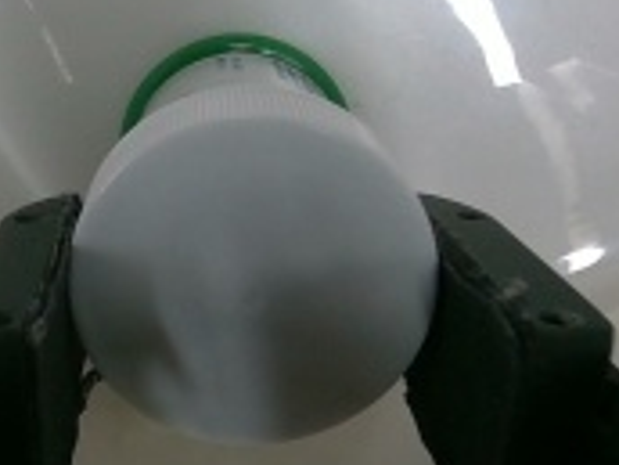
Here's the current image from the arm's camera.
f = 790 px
The white bottle at (253, 279) appears at a camera distance of eight centimetres.
The camera's distance to the point at (466, 48) is greater than its distance to the point at (206, 304) by six centimetres.
The real-world distance between the point at (584, 441) and the white bottle at (253, 279) is approximately three centimetres.
Between the point at (343, 41) and the point at (584, 441), the one lying at greater depth is the point at (343, 41).
